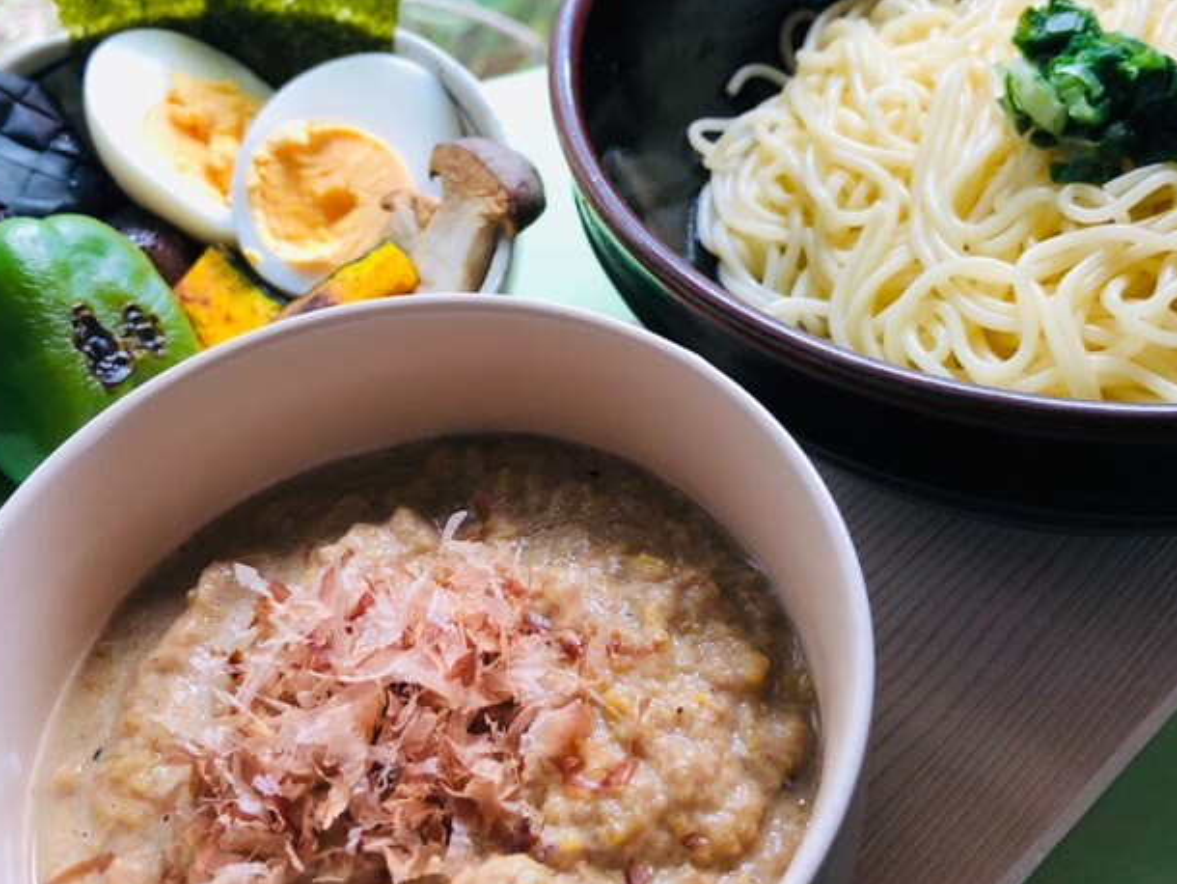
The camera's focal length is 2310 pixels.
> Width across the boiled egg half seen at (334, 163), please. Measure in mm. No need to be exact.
Looks like 35 millimeters.
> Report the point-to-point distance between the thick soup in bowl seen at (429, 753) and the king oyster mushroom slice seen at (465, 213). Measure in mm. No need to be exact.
Roughly 136 millimeters in a straight line.
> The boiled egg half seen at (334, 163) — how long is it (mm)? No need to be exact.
About 56 millimeters, I think.
